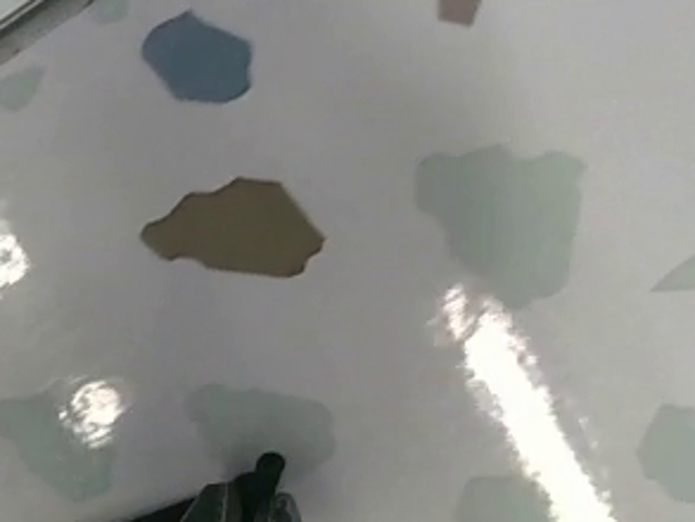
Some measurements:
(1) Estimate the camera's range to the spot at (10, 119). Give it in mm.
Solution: Approximately 135 millimeters.
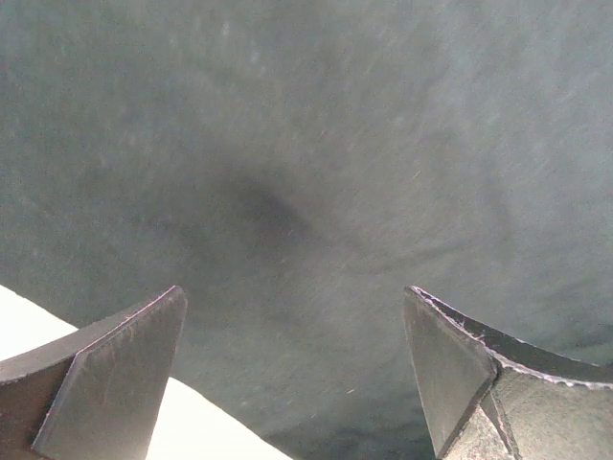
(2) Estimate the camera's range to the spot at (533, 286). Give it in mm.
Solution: Approximately 248 millimeters.
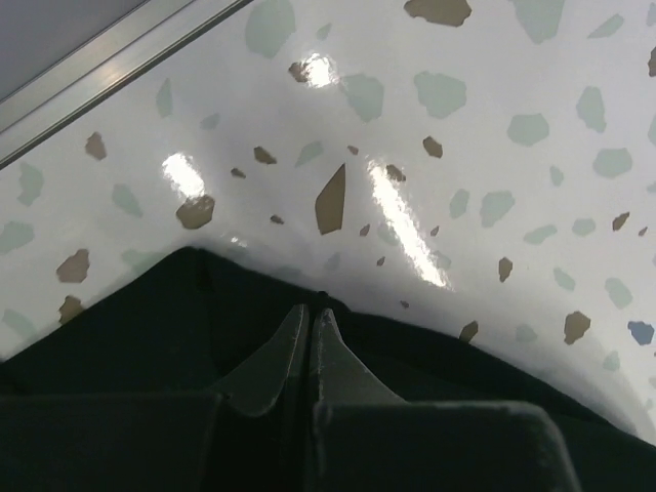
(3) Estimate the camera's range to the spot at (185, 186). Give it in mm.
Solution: Approximately 176 millimeters.
